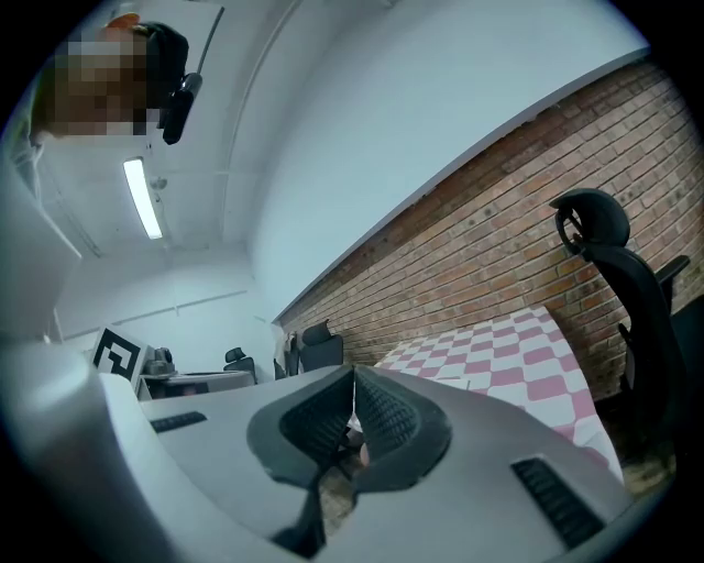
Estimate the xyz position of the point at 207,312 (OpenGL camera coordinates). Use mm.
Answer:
(-2385, -525, -2182)

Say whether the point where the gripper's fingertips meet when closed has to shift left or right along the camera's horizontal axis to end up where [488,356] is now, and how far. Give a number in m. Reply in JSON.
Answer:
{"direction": "right", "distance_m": 0.431}

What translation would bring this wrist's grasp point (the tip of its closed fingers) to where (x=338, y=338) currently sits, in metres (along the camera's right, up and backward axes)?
(-0.103, -0.365, -1.064)

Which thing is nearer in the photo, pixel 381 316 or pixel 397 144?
pixel 397 144

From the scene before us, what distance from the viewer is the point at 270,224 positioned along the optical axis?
1834 mm

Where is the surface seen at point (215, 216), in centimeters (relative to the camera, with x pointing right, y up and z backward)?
(-222.7, 104.4, -212.6)

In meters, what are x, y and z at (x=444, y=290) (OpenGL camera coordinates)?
(0.458, -0.051, -0.771)

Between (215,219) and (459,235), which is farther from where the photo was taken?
(215,219)

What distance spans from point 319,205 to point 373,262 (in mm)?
566

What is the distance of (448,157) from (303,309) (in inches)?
75.09

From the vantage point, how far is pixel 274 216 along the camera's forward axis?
5.597 feet

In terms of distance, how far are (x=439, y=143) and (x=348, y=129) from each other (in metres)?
0.593

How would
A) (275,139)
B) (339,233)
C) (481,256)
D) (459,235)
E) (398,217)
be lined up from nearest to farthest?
(481,256), (459,235), (398,217), (339,233), (275,139)

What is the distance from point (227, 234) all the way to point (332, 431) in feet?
11.379

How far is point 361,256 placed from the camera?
112.3 cm

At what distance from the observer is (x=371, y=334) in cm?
119.5

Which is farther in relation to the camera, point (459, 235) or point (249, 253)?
point (249, 253)

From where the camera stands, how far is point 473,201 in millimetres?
595

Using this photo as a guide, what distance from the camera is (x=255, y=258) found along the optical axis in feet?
8.359

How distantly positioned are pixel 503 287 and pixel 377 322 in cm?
77.7

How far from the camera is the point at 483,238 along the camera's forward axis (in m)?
0.601

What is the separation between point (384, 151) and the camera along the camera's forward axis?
69.8 cm

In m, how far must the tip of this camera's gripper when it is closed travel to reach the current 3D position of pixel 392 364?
0.748

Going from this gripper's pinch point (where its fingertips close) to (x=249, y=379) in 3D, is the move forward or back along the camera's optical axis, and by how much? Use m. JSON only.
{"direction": "forward", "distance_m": 0.047}

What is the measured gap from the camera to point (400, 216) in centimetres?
86.1

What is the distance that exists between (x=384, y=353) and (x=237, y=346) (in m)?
2.451

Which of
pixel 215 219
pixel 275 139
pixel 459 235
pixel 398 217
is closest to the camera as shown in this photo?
pixel 459 235
